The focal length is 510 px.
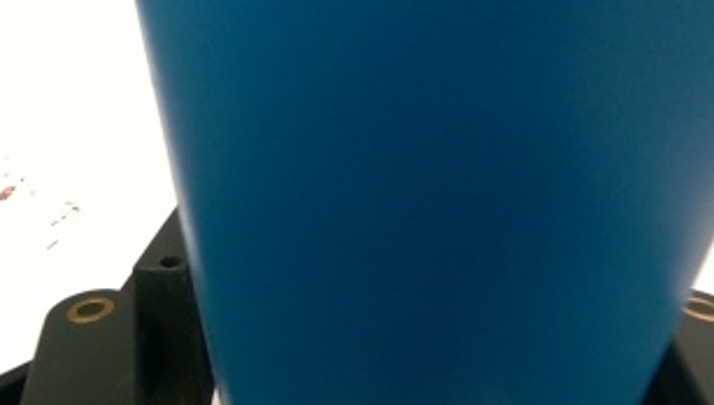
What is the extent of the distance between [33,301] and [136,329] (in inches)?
4.21

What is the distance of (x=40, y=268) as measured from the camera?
0.16m

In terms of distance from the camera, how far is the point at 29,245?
0.556ft

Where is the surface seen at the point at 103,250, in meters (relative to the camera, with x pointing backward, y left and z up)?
(-0.169, 0.088, -0.017)

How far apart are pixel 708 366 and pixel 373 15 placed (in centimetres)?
6.2

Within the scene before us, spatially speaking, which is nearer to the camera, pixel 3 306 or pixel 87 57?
pixel 3 306

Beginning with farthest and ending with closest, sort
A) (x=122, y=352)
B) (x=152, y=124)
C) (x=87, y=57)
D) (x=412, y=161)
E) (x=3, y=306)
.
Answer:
1. (x=87, y=57)
2. (x=152, y=124)
3. (x=3, y=306)
4. (x=122, y=352)
5. (x=412, y=161)

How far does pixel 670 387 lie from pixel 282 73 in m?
0.06

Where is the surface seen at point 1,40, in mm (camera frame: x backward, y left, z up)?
(-331, 251, 114)

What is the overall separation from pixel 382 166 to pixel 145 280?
0.174 feet

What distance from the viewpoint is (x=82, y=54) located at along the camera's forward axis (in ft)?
1.02

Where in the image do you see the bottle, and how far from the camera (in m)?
[466,178], 0.042 m

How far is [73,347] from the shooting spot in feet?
0.21

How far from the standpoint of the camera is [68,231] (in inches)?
6.94

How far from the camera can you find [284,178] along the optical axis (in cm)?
4.3

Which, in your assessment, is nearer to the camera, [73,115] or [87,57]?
[73,115]

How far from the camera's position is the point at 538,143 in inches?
1.60

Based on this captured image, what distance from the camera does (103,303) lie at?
0.07 metres
